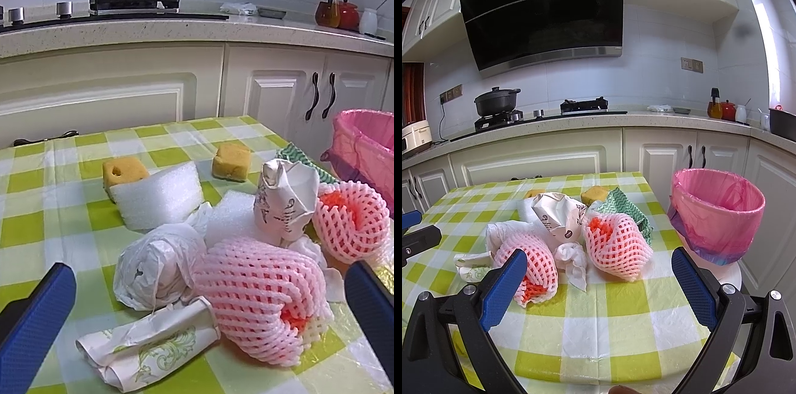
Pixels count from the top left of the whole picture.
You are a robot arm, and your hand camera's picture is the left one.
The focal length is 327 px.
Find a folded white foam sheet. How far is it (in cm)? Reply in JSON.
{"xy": [159, 197], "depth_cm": 33.5}
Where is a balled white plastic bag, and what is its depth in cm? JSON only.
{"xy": [156, 268], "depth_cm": 22.9}
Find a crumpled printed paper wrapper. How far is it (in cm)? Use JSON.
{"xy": [149, 346], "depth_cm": 20.2}
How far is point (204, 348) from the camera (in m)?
0.227
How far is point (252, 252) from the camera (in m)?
0.239
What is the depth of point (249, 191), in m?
0.438
